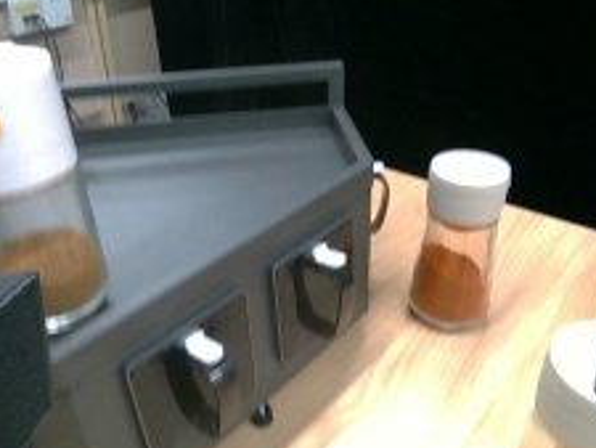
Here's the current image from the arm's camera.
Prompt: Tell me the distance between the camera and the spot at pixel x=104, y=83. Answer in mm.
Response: 474 mm.

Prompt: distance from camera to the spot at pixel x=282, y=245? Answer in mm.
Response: 330 mm.

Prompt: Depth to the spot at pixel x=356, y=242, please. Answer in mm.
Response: 402 mm.

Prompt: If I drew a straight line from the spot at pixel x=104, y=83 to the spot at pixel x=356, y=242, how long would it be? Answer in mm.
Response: 250 mm.

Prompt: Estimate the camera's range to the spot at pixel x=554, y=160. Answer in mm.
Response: 1150 mm.

